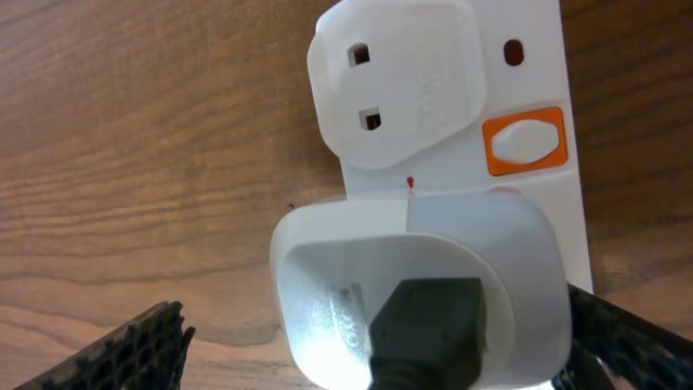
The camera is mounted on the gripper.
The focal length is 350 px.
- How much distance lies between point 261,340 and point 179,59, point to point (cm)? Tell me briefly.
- I get 13.5 cm.
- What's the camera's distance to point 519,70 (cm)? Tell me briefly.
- Roughly 9.0 cm from the viewpoint.
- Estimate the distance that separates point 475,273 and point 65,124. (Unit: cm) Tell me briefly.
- About 22.0 cm, straight-line.
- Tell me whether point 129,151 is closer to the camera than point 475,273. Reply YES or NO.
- NO.
